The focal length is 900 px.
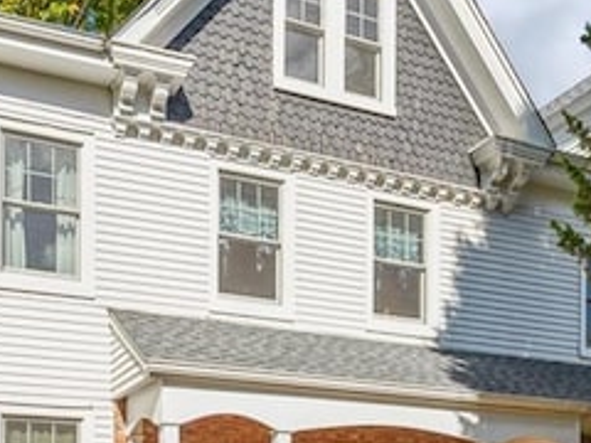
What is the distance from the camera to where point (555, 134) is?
1634 cm

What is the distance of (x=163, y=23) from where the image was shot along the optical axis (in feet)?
35.8

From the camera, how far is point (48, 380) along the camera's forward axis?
9668 mm

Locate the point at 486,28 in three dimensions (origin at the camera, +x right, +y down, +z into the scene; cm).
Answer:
(259, -265, 1330)

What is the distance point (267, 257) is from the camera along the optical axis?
11460 millimetres

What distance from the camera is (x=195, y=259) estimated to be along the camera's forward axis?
1087 cm

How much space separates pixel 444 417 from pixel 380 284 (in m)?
2.11

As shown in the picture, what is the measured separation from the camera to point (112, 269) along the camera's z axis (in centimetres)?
1028

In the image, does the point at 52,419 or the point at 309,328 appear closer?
the point at 52,419

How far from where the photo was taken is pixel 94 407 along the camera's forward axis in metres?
9.88

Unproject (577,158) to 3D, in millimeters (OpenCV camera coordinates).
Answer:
(4016, -866, 13819)

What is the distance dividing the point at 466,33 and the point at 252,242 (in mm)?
4528

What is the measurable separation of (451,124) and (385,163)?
1.41m

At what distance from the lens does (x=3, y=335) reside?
951 cm

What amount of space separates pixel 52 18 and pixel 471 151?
10.8 meters

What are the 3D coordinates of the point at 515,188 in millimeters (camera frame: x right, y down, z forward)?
(3054, -434, 13312)

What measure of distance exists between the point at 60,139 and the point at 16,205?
96cm

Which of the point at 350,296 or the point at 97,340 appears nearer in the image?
the point at 97,340

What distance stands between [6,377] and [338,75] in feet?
19.4

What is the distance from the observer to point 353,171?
12.1 metres

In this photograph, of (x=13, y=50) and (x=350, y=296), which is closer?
(x=13, y=50)
